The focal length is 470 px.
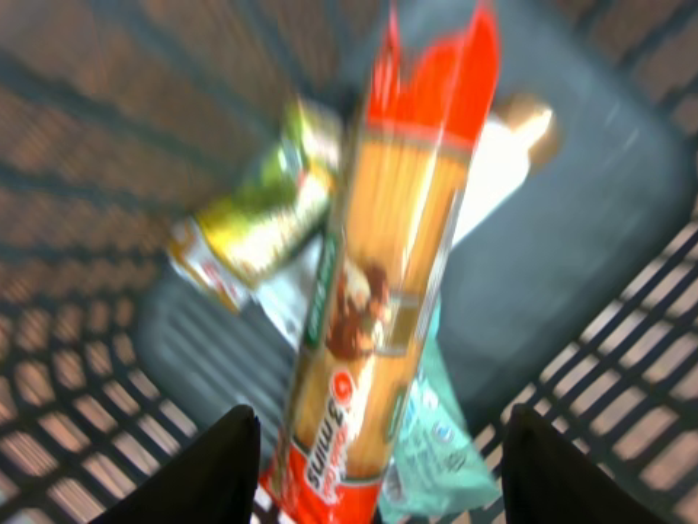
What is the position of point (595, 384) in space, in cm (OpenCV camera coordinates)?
(13.8, 6.9, 25.6)

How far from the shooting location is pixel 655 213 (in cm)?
29.8

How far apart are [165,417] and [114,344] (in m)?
0.061

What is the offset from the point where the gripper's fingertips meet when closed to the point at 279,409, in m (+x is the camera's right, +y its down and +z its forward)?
(-0.053, 0.071, 0.244)

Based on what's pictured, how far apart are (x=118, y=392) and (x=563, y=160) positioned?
31.8 cm

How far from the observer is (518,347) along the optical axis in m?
0.316

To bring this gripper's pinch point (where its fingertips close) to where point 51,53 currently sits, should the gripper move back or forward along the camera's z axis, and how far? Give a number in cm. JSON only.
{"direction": "forward", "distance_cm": 4.8}

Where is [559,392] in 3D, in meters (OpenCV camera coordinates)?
(0.127, 0.079, 0.277)

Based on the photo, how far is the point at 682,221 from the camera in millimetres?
287

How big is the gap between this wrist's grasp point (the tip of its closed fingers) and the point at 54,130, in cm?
14.9

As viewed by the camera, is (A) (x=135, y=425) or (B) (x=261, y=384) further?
(B) (x=261, y=384)

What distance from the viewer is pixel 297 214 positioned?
27.3 cm

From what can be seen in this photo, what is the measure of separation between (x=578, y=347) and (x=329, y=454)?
0.184 metres

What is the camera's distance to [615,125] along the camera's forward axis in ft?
0.982

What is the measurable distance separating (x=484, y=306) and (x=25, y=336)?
0.861 feet

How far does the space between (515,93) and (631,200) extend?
4.09 inches

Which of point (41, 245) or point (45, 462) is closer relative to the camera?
point (41, 245)

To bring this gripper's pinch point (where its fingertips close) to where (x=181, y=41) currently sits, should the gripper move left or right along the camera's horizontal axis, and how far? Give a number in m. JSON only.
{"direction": "left", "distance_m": 0.064}

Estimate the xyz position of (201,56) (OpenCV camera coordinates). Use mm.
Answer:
(-57, -80, 186)

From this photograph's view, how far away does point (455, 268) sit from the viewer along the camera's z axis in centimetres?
31.8

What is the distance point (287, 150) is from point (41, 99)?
0.145 metres

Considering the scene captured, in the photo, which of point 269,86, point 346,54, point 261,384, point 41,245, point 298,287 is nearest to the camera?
point 41,245

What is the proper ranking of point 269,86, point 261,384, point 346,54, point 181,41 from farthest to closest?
point 261,384 → point 346,54 → point 269,86 → point 181,41

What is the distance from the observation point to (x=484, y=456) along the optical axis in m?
0.303

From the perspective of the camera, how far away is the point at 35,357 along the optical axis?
244 mm

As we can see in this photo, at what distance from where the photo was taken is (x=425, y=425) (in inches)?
10.30
